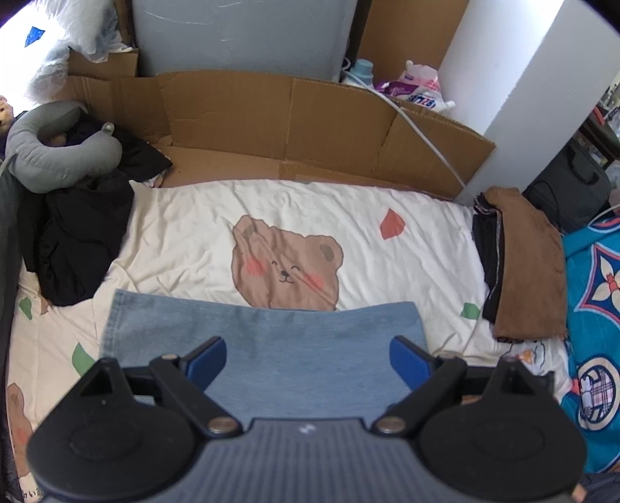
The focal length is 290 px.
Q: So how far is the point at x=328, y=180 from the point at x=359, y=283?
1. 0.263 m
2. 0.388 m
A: 1
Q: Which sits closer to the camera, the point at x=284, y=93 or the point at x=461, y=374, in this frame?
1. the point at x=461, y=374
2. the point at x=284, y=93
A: 1
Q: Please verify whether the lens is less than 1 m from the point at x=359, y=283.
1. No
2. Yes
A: 2
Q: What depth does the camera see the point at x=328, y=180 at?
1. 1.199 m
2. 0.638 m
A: 2
